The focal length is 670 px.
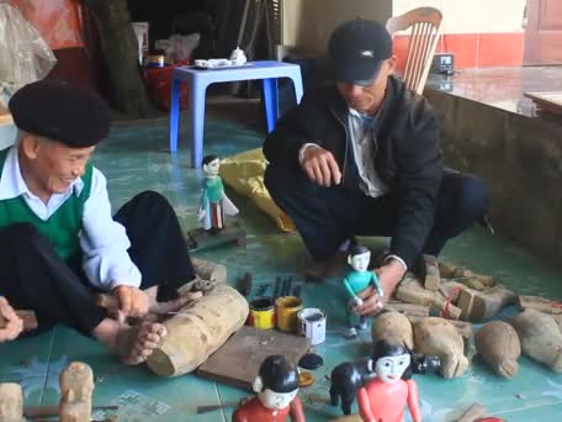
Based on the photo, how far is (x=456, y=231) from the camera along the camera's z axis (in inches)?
79.6

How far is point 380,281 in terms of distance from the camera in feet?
5.52

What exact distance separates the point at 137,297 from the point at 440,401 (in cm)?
69

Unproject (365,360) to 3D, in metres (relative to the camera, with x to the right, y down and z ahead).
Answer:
(0.17, 0.30, 1.36)

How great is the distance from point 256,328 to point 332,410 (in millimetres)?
367

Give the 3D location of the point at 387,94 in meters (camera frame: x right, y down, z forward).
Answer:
(0.30, -0.33, 1.90)

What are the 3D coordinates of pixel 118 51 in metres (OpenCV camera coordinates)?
(-1.20, -1.18, 4.97)

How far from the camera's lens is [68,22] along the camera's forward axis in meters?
5.01

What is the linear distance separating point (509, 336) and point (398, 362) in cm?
53

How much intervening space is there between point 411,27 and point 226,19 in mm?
2899

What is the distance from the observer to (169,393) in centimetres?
149

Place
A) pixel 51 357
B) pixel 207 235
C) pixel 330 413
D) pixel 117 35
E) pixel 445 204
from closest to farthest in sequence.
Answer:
pixel 330 413, pixel 51 357, pixel 445 204, pixel 207 235, pixel 117 35

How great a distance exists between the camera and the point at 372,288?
1683 mm

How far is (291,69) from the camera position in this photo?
3.72 metres

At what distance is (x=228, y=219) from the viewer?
2.64m

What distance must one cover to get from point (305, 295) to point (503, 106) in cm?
110

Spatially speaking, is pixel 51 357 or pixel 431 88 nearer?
pixel 51 357

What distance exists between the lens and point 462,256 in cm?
227

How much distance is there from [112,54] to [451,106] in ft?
9.87

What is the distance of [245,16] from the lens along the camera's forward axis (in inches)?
214

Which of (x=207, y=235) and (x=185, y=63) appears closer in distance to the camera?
(x=207, y=235)

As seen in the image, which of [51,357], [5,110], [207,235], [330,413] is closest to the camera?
[330,413]
